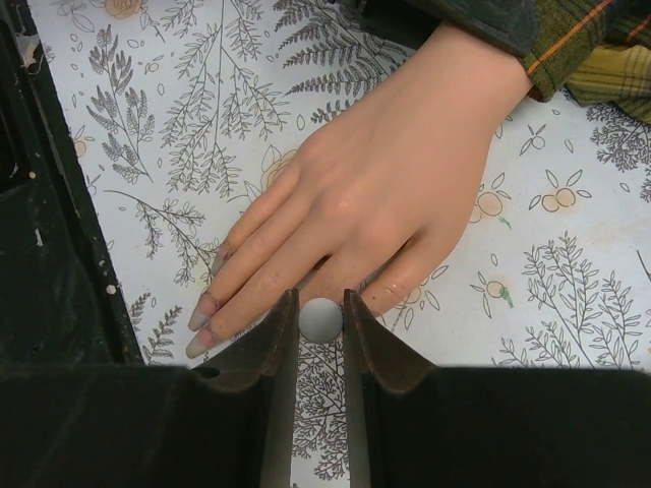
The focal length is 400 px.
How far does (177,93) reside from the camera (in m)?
0.24

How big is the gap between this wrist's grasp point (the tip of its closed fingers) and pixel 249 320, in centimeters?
5.6

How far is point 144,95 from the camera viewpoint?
0.24m

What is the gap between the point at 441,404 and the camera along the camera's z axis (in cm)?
3.2

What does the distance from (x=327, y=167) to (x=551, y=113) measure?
12.4cm

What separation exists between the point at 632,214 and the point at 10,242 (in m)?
0.34

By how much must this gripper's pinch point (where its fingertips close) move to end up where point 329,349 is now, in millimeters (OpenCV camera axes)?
(3, 31, 48)

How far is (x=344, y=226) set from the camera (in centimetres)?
17.2

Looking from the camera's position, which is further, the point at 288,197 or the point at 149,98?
the point at 149,98

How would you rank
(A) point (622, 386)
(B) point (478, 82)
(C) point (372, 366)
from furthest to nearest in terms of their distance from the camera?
(B) point (478, 82)
(C) point (372, 366)
(A) point (622, 386)

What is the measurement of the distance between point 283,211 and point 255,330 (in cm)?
9.5

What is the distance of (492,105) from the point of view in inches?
6.77

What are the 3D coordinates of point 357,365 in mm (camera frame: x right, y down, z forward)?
(7, 24, 83)

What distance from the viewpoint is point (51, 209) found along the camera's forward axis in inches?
9.28

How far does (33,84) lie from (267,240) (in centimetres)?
20.2

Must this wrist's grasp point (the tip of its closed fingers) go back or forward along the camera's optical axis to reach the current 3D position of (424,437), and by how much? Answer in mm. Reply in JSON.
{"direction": "back", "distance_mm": 114}

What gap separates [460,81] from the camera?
0.555ft

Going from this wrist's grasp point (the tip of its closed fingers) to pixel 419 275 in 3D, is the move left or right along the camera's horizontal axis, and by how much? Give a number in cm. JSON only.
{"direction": "right", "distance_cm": 4.4}

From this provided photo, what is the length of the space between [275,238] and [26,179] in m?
0.17

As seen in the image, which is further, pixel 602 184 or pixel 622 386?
pixel 602 184

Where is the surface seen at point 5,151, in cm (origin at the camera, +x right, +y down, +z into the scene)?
(-19.5, -5.9, 24.0)

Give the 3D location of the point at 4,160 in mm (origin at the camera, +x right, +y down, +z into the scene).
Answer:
(-194, -53, 238)

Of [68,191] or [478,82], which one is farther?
[68,191]

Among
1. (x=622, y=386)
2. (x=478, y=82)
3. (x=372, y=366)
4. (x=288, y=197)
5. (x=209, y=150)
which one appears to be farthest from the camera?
(x=209, y=150)

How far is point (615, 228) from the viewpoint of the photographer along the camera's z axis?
191mm

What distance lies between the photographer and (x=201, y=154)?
22.6 centimetres

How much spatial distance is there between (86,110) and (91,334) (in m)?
0.14
